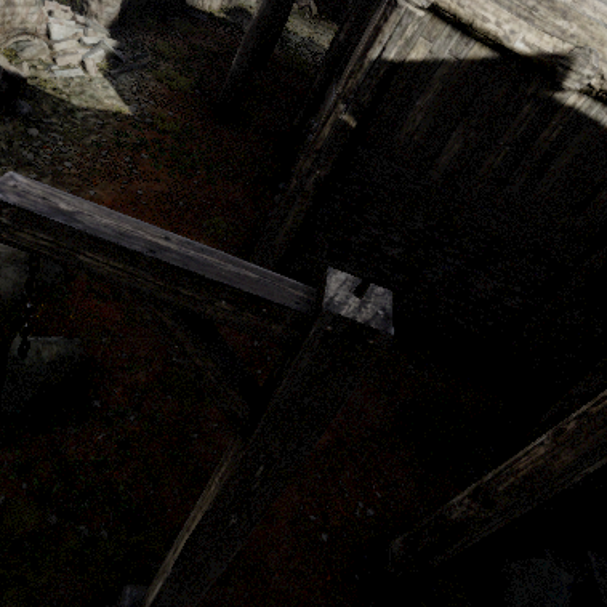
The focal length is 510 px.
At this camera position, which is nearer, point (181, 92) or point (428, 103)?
point (428, 103)

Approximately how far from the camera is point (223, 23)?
19.1m

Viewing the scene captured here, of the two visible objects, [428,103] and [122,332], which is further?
[428,103]

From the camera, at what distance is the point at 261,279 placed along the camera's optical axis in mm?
1975

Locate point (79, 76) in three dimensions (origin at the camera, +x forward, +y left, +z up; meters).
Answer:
(11.50, 5.11, 5.15)

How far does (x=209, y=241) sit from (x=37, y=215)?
25.7ft

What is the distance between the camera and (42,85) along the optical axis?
10671 millimetres

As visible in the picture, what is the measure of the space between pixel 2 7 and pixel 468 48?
9.41 m

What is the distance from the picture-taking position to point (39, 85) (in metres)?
10.6

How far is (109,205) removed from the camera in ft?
29.5

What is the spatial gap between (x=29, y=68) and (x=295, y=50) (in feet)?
38.3

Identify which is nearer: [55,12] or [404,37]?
[404,37]

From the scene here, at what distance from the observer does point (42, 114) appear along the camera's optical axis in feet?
32.8

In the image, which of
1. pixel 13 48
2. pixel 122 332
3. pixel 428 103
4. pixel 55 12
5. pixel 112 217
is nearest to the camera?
pixel 112 217

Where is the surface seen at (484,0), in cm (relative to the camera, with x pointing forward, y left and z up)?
(717, -245, 412)

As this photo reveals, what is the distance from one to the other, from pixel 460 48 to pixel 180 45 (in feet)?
35.0

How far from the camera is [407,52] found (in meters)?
7.63

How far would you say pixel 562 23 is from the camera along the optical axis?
7.26 metres

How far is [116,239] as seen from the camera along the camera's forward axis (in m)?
1.81

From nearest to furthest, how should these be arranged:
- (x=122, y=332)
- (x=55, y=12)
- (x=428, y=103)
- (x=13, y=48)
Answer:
(x=122, y=332)
(x=428, y=103)
(x=13, y=48)
(x=55, y=12)

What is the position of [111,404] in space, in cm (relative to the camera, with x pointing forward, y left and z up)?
(646, 248, -130)

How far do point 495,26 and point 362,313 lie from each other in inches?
276

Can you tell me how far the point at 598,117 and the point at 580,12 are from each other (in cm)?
152
